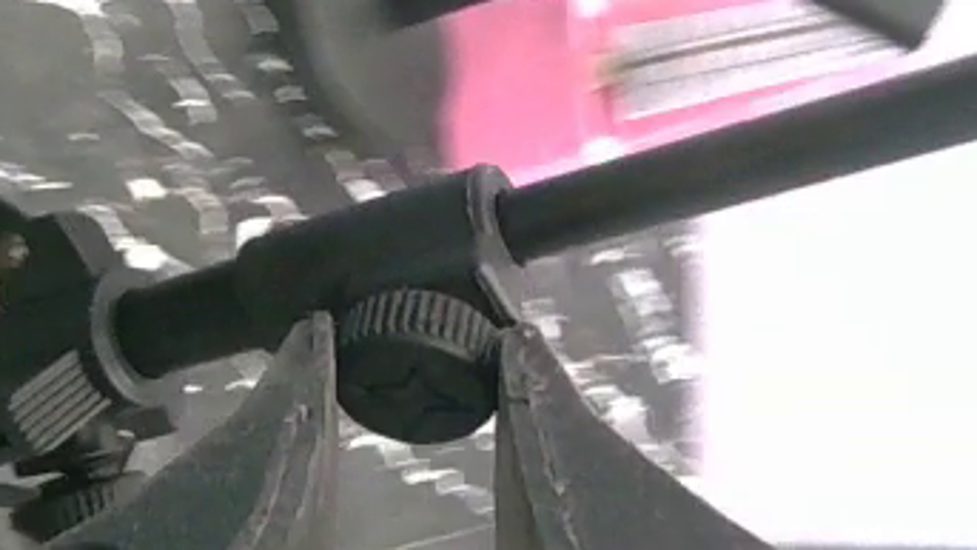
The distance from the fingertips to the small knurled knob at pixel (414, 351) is 1.6 centimeters.
